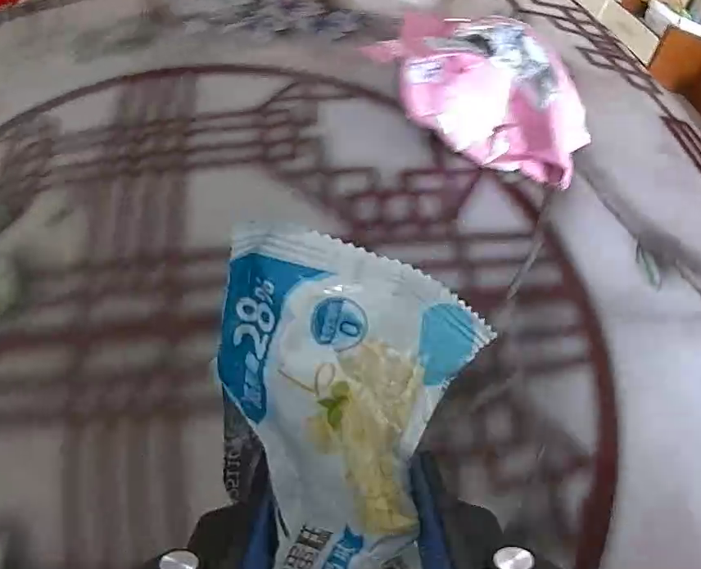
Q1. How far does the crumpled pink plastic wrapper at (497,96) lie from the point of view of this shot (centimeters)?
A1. About 24.9 centimeters.

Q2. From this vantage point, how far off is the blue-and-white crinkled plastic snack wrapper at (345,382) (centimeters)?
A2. About 10.4 centimeters.

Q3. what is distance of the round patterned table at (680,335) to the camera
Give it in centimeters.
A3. About 22.9 centimeters.

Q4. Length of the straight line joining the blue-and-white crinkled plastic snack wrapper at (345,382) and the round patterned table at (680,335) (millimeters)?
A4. About 218 millimeters.

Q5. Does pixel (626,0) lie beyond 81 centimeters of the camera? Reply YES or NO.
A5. YES.

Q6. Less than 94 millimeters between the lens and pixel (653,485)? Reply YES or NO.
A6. NO.

